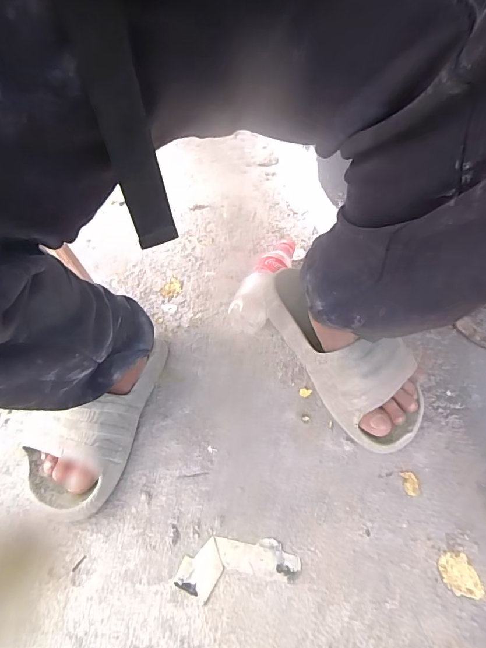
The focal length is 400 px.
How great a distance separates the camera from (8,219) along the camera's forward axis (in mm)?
210

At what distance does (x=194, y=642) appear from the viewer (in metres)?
0.330

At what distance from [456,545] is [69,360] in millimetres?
379

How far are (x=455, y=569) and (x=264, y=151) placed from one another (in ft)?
3.163

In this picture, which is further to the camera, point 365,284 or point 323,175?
point 323,175

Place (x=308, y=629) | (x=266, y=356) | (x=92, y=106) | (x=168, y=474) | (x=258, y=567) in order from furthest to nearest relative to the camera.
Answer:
1. (x=266, y=356)
2. (x=168, y=474)
3. (x=258, y=567)
4. (x=308, y=629)
5. (x=92, y=106)

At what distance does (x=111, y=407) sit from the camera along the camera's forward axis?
0.434m

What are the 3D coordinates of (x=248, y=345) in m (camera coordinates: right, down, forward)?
(0.008, 0.030, 0.555)

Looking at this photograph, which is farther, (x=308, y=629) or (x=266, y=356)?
(x=266, y=356)

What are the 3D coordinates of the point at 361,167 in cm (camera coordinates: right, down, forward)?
(6.6, -8.7, 22.3)

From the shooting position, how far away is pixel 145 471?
0.438 metres

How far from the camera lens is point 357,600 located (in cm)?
34.1

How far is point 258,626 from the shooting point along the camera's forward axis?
33.4 cm

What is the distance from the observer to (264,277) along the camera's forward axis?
0.574 metres

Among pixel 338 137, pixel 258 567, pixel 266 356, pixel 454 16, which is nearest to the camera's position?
pixel 454 16

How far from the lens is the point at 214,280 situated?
2.165 feet

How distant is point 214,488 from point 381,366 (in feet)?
0.714

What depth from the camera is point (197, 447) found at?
1.485 ft

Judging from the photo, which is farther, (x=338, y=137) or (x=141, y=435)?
(x=141, y=435)

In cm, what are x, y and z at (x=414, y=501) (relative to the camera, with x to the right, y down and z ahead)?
(17.0, 17.6, 39.6)

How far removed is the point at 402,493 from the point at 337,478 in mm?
65

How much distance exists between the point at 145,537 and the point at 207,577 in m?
0.073
